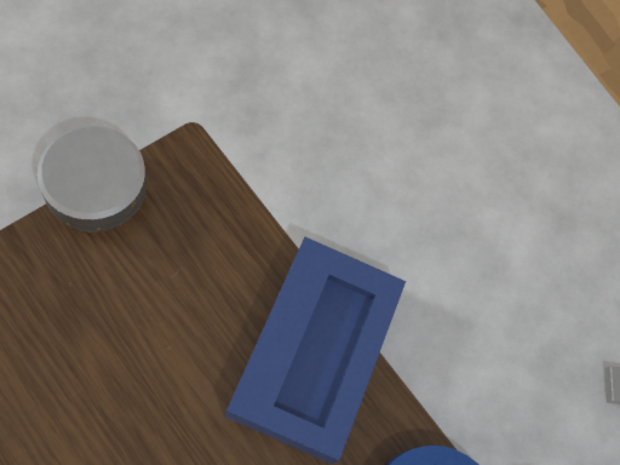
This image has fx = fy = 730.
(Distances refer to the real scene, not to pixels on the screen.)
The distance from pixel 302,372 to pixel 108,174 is 22.3cm.
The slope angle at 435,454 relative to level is 0 deg.
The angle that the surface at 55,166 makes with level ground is 0 deg.
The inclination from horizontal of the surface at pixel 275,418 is 0 deg.
